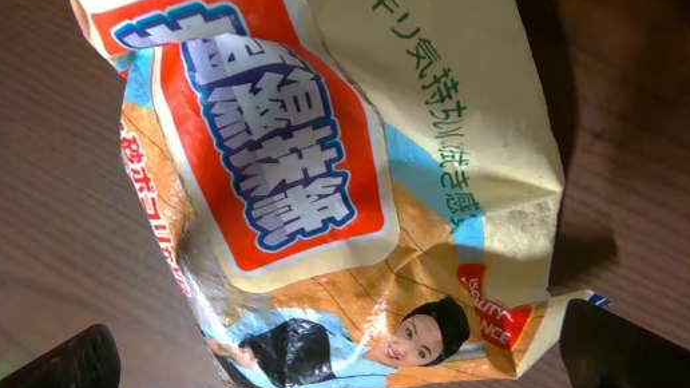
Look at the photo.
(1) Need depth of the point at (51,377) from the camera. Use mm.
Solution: 69 mm from the camera.
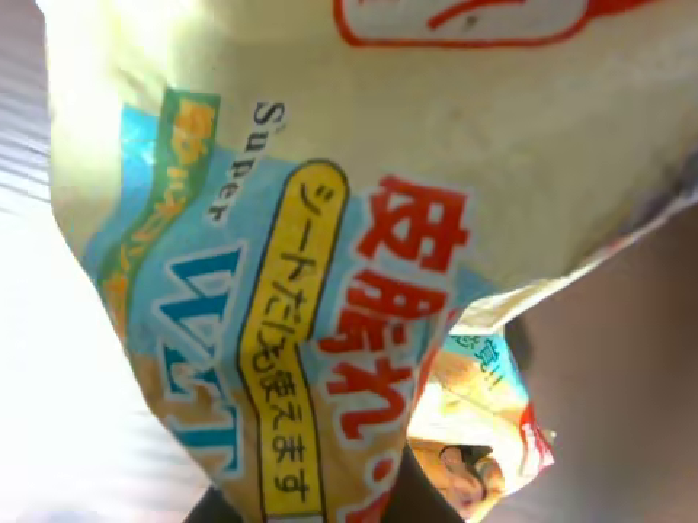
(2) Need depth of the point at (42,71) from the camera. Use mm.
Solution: 97 mm from the camera.
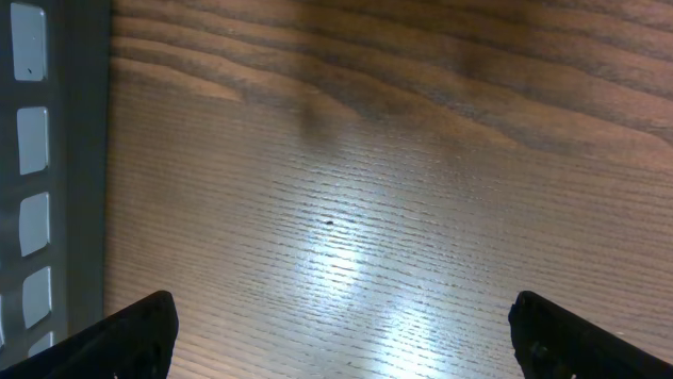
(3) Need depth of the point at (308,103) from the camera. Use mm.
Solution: 169 mm from the camera.
